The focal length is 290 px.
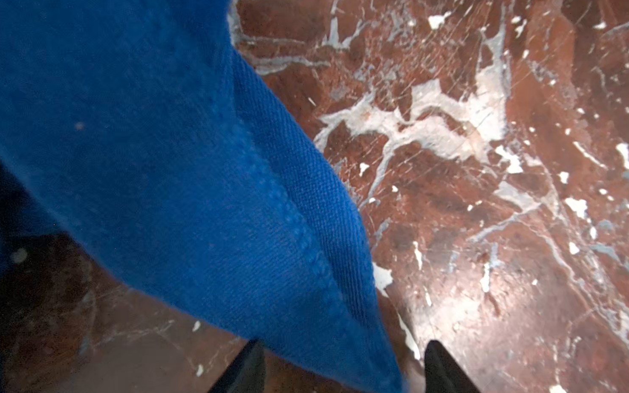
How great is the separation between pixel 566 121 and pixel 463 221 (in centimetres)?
5.6

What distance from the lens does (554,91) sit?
10.4 centimetres

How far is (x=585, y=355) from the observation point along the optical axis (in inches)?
3.95

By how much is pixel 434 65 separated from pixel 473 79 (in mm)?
16

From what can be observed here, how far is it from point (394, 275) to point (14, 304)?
0.440 ft

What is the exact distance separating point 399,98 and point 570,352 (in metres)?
0.113

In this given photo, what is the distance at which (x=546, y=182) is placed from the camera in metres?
0.103

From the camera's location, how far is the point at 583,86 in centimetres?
10.3

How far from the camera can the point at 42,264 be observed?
112 mm

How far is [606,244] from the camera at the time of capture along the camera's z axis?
10.1cm

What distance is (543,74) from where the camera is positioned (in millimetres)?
104

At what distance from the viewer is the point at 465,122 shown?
0.346ft

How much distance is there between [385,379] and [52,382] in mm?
116

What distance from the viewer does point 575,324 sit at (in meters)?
0.101

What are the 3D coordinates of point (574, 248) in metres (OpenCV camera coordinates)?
(0.102, 0.019, 0.102)

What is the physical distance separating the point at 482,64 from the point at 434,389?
0.356ft

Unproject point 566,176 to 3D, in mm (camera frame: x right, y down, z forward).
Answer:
(99, -7, 103)

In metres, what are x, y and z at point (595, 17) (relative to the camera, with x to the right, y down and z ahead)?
(0.114, -0.068, 0.104)
